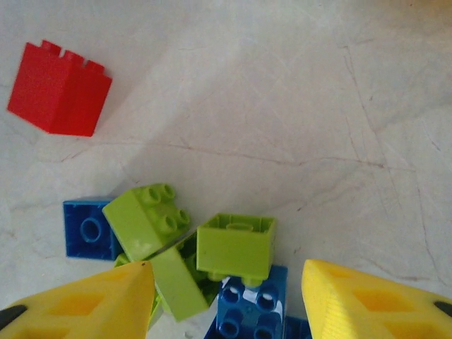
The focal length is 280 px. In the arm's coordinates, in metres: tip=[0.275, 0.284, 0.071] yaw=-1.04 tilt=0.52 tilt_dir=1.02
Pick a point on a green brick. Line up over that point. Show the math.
Green brick: pixel (235, 246)
Spot straight below the gripper: (242, 253)
Offset right in the picture ≈ -0.003 m
Offset up in the picture ≈ 0.003 m
Picture right, in the arm's axes = (cos(yaw), sin(yaw)) = (cos(-1.04), sin(-1.04)) = (0.506, -0.862)
Picture up, in the arm's axes = (-sin(yaw), cos(yaw)) = (0.862, 0.506)
Move = offset right * picture right + offset up * picture up = -0.003 * (0.506, -0.862) + 0.003 * (0.862, 0.506) = (0.001, 0.004) m
New position = tip + move = (0.275, 0.284) + (0.001, 0.004) = (0.276, 0.288) m
Length of the move = sqrt(0.001^2 + 0.004^2) = 0.004 m
Lined up before the move (within 0.02 m)? 0.004 < 0.02, so yes
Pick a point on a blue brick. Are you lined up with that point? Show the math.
Blue brick: pixel (251, 308)
Spot straight below the gripper: (242, 253)
Offset right in the picture ≈ 0.002 m
Offset up in the picture ≈ -0.029 m
Picture right, in the arm's axes = (cos(yaw), sin(yaw)) = (cos(-1.04), sin(-1.04)) = (0.506, -0.862)
Picture up, in the arm's axes = (-sin(yaw), cos(yaw)) = (0.862, 0.506)
Move = offset right * picture right + offset up * picture up = 0.002 * (0.506, -0.862) + (-0.029) * (0.862, 0.506) = (-0.024, -0.016) m
New position = tip + move = (0.275, 0.284) + (-0.024, -0.016) = (0.251, 0.268) m
Length of the move = sqrt((-0.024)^2 + (-0.016)^2) = 0.029 m
Lined up (within 0.02 m)? 0.029 >= 0.02, so no
